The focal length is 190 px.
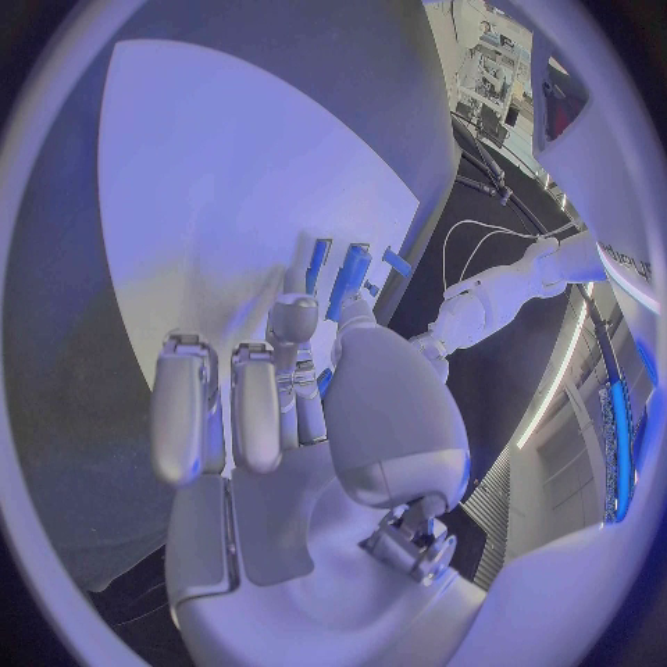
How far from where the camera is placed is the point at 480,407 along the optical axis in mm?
788

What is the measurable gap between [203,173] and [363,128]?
0.12 m

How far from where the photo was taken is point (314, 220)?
0.12 m

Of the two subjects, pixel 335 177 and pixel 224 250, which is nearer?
pixel 224 250

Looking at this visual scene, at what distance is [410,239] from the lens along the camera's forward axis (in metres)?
0.36

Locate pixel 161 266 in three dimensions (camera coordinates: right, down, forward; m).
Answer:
(-0.073, -0.024, 0.061)

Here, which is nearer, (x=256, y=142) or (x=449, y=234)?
(x=256, y=142)

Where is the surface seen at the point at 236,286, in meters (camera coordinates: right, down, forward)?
(-0.054, -0.022, 0.103)

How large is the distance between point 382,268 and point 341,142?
0.21 m

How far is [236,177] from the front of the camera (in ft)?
0.23

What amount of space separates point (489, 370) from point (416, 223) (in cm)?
83.4

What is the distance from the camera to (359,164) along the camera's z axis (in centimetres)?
12.6

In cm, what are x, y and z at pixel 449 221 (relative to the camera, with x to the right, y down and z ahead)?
(46.5, -34.1, 57.5)

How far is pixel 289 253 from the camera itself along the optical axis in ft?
0.40

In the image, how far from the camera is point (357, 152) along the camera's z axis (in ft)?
0.39

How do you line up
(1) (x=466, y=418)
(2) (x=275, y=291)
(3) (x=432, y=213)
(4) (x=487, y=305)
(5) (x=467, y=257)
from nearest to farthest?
(2) (x=275, y=291), (4) (x=487, y=305), (3) (x=432, y=213), (5) (x=467, y=257), (1) (x=466, y=418)

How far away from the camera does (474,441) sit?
0.82 metres

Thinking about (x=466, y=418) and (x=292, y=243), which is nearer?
(x=292, y=243)

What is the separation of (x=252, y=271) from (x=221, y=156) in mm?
56

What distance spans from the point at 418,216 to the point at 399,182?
0.18 meters

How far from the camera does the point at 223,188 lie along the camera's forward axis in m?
0.07

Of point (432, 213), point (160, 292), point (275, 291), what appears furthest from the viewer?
point (432, 213)

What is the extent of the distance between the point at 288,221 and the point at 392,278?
377mm
